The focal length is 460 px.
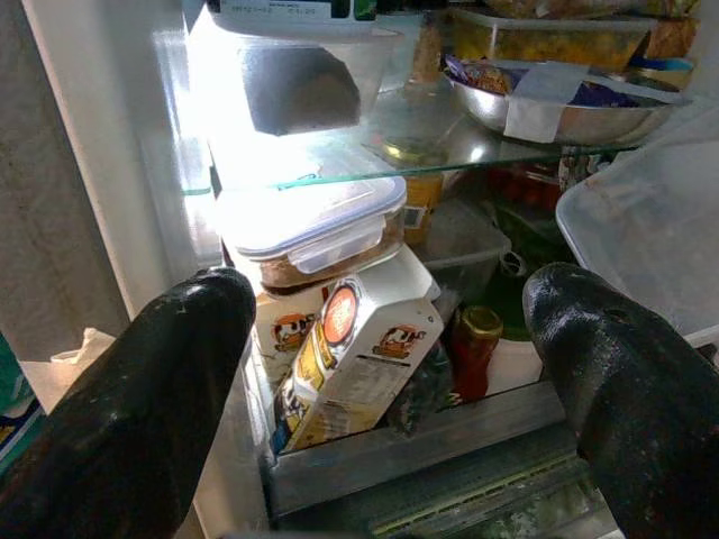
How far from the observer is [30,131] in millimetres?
97

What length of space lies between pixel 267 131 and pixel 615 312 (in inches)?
9.53

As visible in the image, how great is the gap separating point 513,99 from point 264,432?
320 mm

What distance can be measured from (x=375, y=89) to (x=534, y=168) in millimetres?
242

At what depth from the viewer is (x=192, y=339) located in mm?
72

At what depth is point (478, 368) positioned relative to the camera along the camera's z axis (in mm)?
427

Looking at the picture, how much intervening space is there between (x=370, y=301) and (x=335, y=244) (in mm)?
51

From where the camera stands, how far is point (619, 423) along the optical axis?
0.068m

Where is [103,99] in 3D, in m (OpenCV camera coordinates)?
(-0.050, -0.033, 0.090)

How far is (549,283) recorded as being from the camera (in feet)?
0.316

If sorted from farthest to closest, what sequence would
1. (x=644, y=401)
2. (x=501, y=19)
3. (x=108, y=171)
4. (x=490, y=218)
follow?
1. (x=490, y=218)
2. (x=501, y=19)
3. (x=108, y=171)
4. (x=644, y=401)

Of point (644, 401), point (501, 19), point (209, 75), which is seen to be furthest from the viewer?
point (501, 19)

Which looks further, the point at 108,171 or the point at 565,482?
the point at 565,482

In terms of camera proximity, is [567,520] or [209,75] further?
[567,520]

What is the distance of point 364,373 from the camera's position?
1.181ft

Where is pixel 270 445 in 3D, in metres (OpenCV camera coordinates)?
(-0.078, 0.152, 0.390)

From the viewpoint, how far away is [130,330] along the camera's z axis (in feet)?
0.233

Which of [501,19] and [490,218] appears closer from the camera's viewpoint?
[501,19]

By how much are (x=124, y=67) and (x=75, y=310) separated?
0.063 metres

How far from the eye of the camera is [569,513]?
47.9 centimetres

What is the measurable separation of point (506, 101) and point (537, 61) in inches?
5.82

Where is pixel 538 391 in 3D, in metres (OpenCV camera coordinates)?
(0.183, 0.129, 0.473)

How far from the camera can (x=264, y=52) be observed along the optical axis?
0.234 meters
